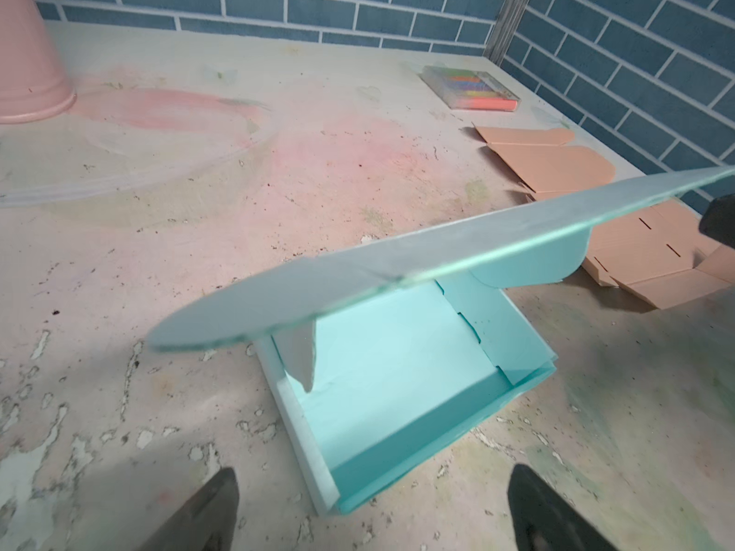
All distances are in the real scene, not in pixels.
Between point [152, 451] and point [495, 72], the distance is 80.7 cm.
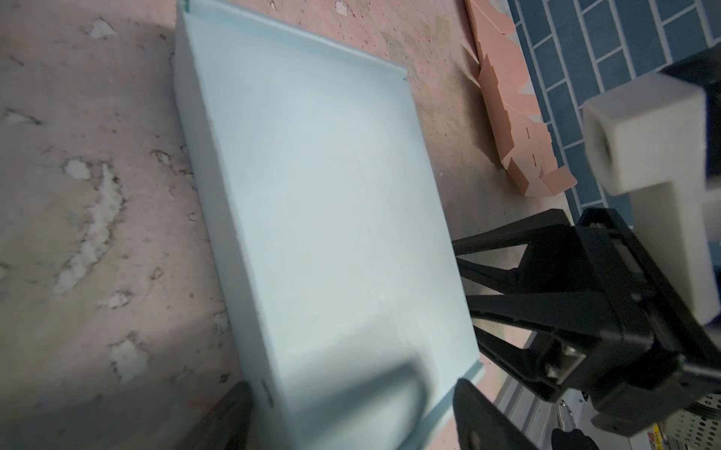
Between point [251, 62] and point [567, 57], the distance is 73.5 cm.
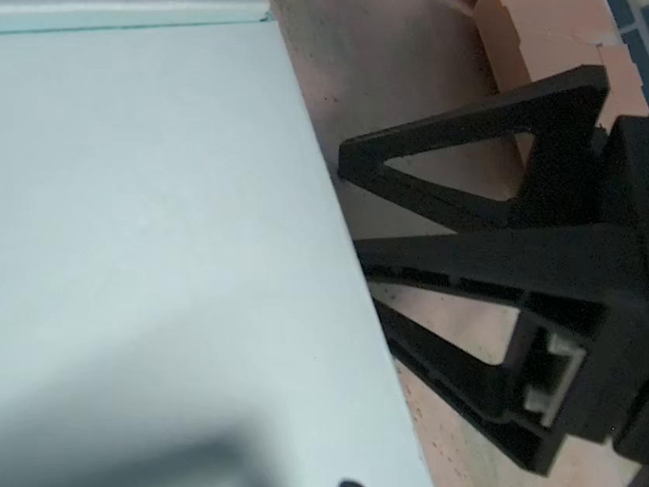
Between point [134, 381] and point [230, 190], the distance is 4.7 cm.
